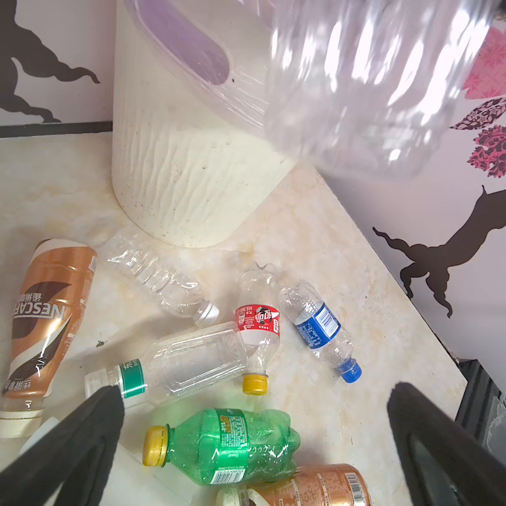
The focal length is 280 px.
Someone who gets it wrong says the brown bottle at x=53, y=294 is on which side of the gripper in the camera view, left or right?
right
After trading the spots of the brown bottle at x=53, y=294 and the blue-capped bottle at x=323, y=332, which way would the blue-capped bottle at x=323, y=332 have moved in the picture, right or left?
left
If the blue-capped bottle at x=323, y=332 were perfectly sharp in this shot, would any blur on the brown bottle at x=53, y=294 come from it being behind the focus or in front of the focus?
in front of the focus
